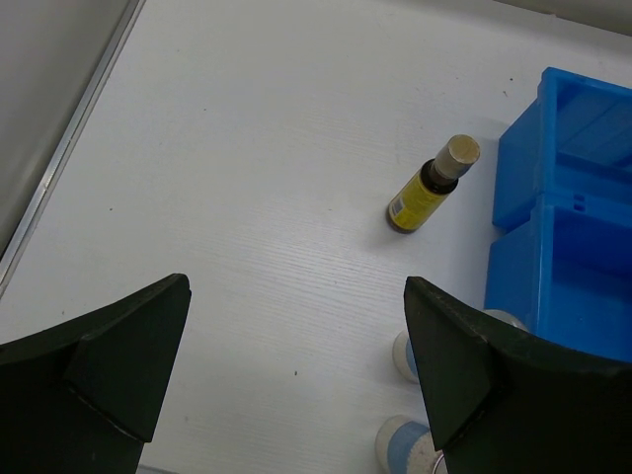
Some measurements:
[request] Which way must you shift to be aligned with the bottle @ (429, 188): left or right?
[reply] right
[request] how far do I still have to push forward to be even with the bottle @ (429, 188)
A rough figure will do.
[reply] 181 mm
